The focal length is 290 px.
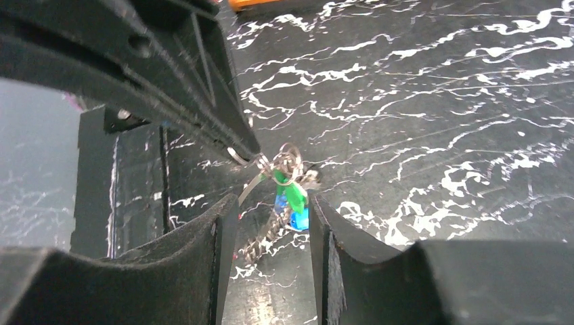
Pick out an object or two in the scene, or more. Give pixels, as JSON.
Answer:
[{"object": "green key", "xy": [291, 193]}]

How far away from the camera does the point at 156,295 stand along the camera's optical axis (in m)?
0.054

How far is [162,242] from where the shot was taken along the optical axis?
0.278 ft

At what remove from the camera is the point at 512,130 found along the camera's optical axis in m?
0.324

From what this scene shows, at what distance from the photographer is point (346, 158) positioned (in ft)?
1.122

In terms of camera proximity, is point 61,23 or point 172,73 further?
point 172,73

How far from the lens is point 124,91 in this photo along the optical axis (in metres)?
0.124

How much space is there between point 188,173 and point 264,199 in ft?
0.347

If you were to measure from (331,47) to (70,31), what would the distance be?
36.7 centimetres

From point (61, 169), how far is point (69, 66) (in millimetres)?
376

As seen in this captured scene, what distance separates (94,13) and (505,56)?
0.441 metres

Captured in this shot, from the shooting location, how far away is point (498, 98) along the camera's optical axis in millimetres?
343

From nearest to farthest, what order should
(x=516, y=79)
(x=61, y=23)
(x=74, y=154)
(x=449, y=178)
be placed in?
1. (x=61, y=23)
2. (x=449, y=178)
3. (x=516, y=79)
4. (x=74, y=154)

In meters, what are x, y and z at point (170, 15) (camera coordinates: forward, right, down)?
(0.138, -0.055, -0.071)

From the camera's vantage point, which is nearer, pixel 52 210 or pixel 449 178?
pixel 449 178

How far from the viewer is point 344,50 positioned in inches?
16.17

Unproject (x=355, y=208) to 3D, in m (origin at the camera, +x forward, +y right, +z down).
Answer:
(0.316, 0.073, 0.047)

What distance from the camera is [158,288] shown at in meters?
0.055
